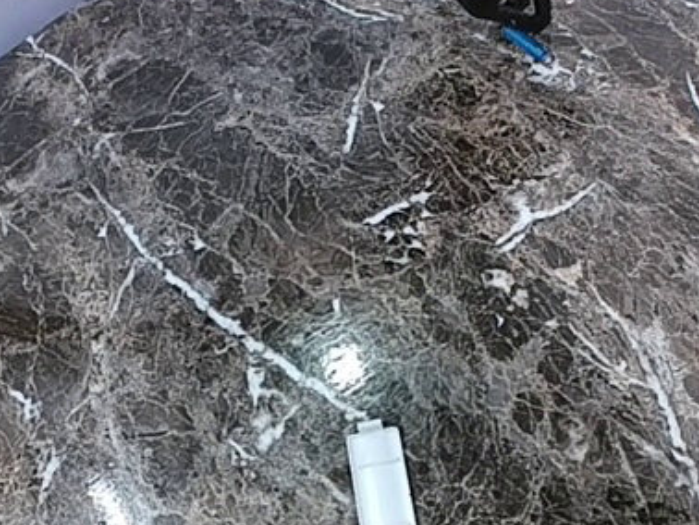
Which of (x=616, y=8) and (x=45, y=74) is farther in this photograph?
(x=45, y=74)

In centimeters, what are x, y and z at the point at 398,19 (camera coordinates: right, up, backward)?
(3.6, 17.6, -43.6)

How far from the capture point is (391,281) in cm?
32.0

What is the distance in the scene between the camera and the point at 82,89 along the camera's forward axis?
0.468 metres

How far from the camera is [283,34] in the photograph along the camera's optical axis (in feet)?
1.479

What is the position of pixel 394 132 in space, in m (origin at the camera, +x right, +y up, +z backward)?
(0.027, 0.078, -0.375)

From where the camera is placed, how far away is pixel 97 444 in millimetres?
299

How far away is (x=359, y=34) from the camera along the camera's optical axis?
17.06 inches

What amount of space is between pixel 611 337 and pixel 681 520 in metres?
0.092

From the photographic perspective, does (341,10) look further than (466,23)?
Yes

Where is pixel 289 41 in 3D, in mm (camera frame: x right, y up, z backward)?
(-43, 162, -444)

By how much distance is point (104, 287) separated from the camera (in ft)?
1.159

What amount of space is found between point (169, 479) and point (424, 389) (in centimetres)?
13.0

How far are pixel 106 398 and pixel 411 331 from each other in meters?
0.164

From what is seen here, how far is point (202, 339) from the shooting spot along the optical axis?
1.057 feet

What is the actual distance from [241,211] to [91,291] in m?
0.101

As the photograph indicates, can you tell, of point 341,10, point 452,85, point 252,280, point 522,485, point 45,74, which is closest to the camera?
point 522,485

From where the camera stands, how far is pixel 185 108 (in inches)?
16.70

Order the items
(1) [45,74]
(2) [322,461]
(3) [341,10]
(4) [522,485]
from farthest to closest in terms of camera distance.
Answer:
(1) [45,74], (3) [341,10], (2) [322,461], (4) [522,485]

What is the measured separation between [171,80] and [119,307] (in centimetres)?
19.2

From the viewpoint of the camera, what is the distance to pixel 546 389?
275 millimetres

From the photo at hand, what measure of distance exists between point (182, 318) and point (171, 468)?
0.082m

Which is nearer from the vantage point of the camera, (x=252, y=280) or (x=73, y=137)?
(x=252, y=280)
